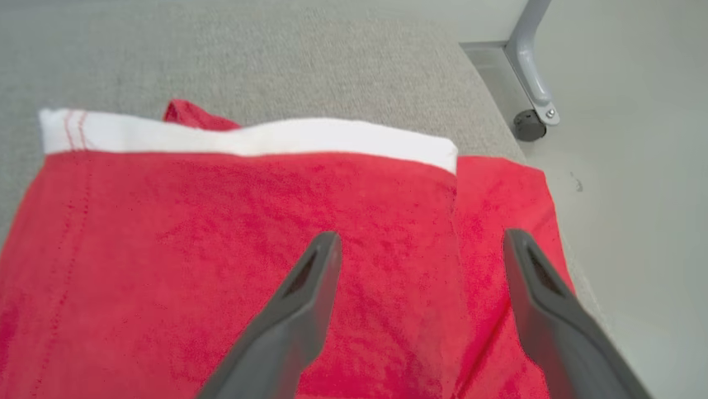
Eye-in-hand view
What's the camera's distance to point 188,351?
That's 14.9 cm.
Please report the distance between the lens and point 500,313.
Somewhere near 19.3 cm.
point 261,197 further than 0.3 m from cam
no
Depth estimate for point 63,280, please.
I'd say 15.3 cm.
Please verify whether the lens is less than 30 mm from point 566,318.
no
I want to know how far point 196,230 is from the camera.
Depth: 16.8 cm.
